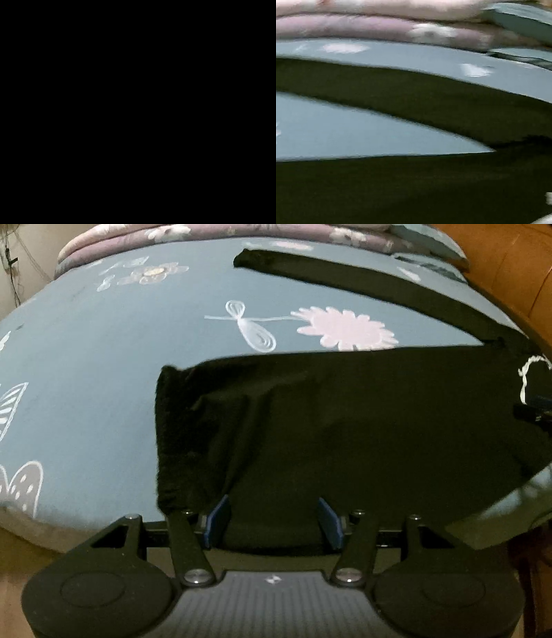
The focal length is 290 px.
The depth of the blue pillow at 539,22 is 1006 mm.
From where the picture was taken, the point at 324,30 is about 1105 mm away.
Measured point to point, the point at 292,221 and the blue pillow at 539,22 are 1079 mm apart.
Of the point at 323,142 and the point at 393,90, the one in front from the camera's view is the point at 323,142.
